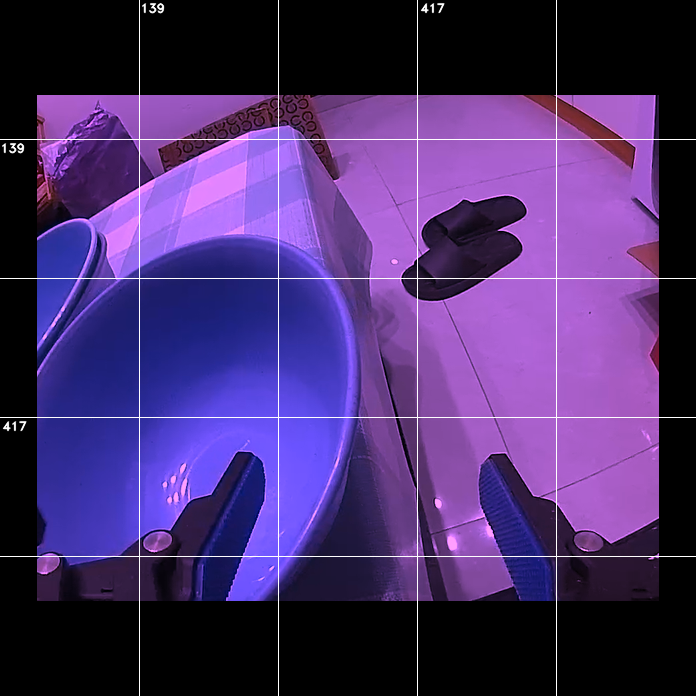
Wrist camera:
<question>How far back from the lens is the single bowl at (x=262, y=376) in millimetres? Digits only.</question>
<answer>195</answer>
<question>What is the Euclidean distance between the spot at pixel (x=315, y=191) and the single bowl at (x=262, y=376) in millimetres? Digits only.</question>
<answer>234</answer>
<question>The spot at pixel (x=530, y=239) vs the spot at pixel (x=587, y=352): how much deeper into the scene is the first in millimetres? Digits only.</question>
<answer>199</answer>
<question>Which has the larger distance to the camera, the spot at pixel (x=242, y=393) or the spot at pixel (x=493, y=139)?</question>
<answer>spot at pixel (x=493, y=139)</answer>
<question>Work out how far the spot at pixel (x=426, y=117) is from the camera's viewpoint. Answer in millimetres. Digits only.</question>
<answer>1370</answer>
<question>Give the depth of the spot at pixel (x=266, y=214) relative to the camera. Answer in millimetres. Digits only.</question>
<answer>341</answer>
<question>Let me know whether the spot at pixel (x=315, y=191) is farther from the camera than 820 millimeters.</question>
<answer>No.</answer>
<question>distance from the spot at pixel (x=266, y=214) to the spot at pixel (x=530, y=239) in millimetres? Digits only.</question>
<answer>717</answer>
